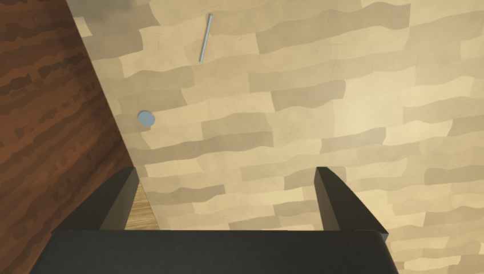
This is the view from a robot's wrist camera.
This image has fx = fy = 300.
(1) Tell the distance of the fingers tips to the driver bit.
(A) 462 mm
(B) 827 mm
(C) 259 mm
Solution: C
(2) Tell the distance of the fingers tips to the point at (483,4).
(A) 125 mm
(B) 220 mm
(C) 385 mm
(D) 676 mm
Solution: C
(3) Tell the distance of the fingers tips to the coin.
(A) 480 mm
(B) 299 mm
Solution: B
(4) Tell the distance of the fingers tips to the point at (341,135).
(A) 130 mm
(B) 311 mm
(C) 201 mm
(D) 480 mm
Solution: B
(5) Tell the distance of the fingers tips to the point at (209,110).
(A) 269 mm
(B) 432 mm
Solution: A
